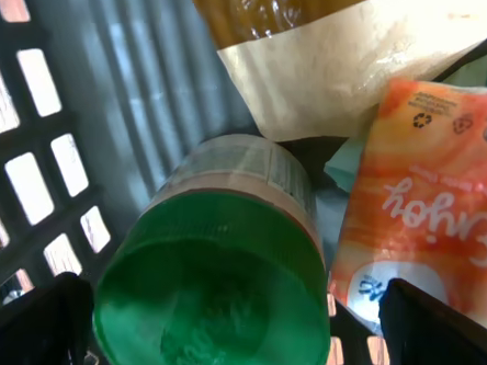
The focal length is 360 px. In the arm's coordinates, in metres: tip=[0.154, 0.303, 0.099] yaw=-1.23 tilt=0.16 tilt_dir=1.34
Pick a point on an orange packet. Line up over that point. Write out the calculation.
Orange packet: at (464, 218)
Going straight down, the gripper lands at: (229, 294)
Gap right in the image ≈ 0.057 m
Gap up in the image ≈ 0.023 m
Image right, in the arm's axes = (cos(yaw), sin(yaw)) = (cos(-1.23), sin(-1.23)) = (0.334, -0.942)
Image up, in the arm's axes = (-sin(yaw), cos(yaw)) = (0.942, 0.334)
Move = gap right · image right + gap up · image up = 0.057 · (0.334, -0.942) + 0.023 · (0.942, 0.334) = (0.041, -0.046) m
New position = tip + move = (0.154, 0.303) + (0.041, -0.046) = (0.195, 0.257) m
Length of the move = √(0.041² + (-0.046)²) = 0.062 m
Lined up before the move (within 0.02 m)? 0.062 ≥ 0.02, so no
